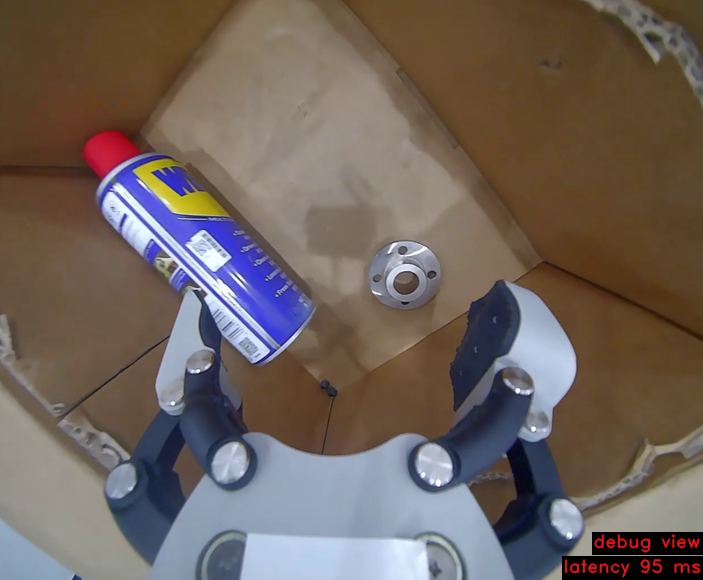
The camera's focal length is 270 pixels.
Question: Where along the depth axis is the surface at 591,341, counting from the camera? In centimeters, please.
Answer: about 13.2 centimeters

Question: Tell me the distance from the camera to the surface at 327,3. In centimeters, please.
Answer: about 15.9 centimeters

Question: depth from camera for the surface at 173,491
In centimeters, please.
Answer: about 6.8 centimeters

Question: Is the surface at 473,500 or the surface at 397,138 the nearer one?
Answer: the surface at 473,500

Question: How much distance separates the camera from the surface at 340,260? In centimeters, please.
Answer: about 22.1 centimeters

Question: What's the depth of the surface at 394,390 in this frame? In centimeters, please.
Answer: about 21.2 centimeters

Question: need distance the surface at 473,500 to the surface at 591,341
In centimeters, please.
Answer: about 12.6 centimeters

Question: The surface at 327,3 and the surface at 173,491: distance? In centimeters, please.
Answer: about 26.2 centimeters

